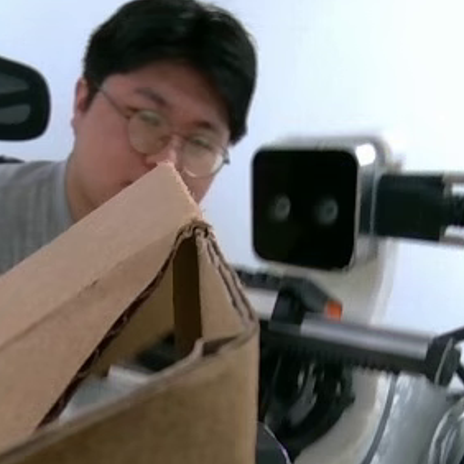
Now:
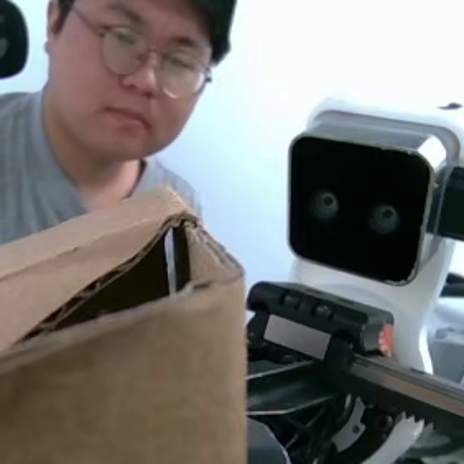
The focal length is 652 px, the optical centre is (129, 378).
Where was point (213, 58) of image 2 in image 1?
[231, 140]
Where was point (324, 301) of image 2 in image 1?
moved
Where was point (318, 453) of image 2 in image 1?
out of view
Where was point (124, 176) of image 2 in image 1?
hidden
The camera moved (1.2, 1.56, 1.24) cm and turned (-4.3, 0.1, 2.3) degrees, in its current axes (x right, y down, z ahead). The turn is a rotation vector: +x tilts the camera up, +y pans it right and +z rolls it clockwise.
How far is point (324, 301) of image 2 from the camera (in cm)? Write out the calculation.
Match in image 1: it moved, so can't triangulate
Depth by eye ≈ 18.0 cm
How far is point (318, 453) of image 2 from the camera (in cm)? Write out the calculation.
Match in image 1: out of view, so can't triangulate
Depth by eye ≈ 19.5 cm
